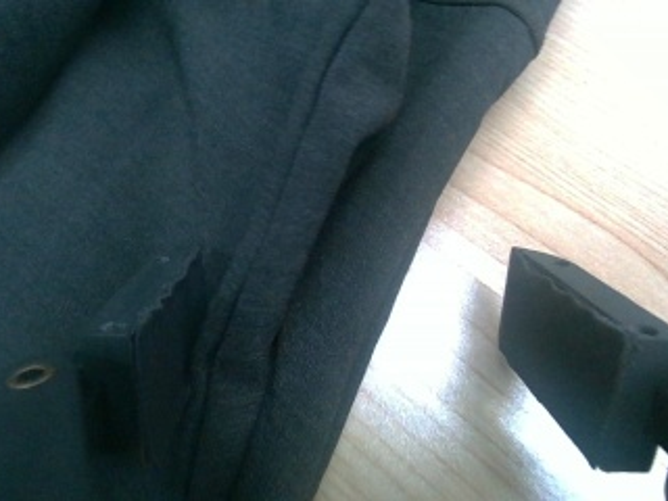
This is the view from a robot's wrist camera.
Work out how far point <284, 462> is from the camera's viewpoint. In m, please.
Estimated at 0.094 m.
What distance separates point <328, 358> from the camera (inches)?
4.0 in, roughly.
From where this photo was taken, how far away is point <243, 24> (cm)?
Point <243, 24> sits about 13.9 cm away.
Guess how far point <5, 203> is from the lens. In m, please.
Estimated at 0.127 m.
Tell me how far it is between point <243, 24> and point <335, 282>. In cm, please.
Around 8.9 cm.
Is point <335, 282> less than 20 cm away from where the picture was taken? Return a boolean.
True
